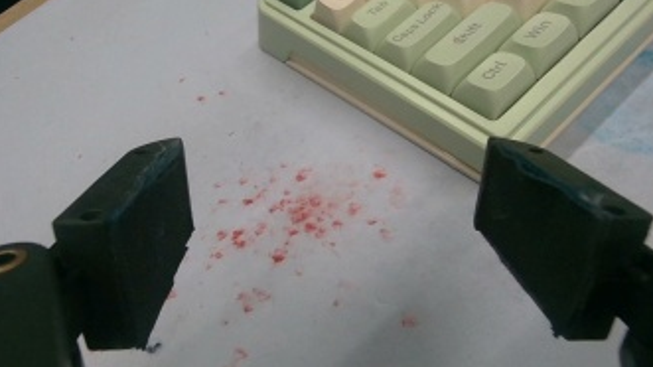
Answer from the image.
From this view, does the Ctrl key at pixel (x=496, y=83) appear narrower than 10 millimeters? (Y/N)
N.
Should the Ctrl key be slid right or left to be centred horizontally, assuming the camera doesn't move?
left
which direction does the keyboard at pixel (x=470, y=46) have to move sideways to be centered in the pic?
left
